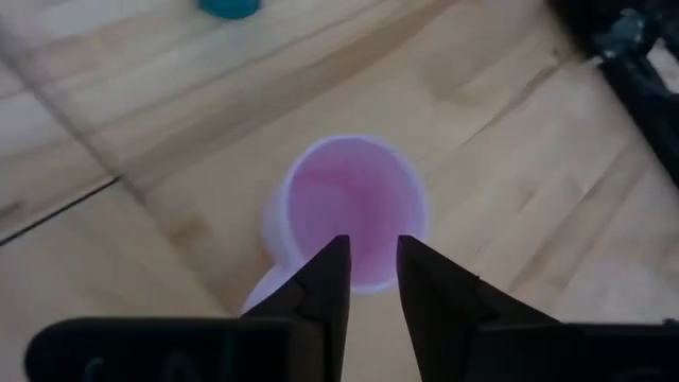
Query: What's the camera's distance to pixel x=655, y=155?
Result: 47.4 centimetres
Query: Checking: how far is pixel x=250, y=65 from my camera right now?
Result: 27.4 centimetres
Query: please estimate depth for pixel x=564, y=72
Result: 43.3 centimetres
Query: Along the optical axis, what's the offset from pixel x=257, y=39 to pixel x=487, y=75?
Result: 9.8 centimetres
Query: What's the 3D distance pixel x=330, y=317 to pixel x=655, y=155?
Result: 60.6 centimetres
Query: nearer the camera? pixel x=268, y=158 or pixel x=330, y=317
Result: Pixel x=330, y=317
